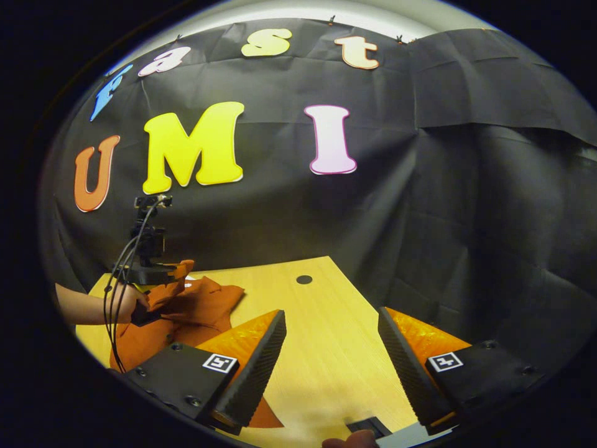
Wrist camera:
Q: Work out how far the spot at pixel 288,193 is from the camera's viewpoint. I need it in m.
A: Approximately 0.684 m.
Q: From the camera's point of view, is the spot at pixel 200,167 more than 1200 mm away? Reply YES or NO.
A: NO.
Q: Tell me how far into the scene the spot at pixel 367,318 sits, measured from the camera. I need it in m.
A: Approximately 0.437 m.
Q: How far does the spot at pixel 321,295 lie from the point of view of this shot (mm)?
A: Approximately 561 mm.
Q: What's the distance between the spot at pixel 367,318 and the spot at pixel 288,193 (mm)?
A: Approximately 506 mm.
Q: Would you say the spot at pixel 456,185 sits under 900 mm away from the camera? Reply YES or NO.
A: YES.
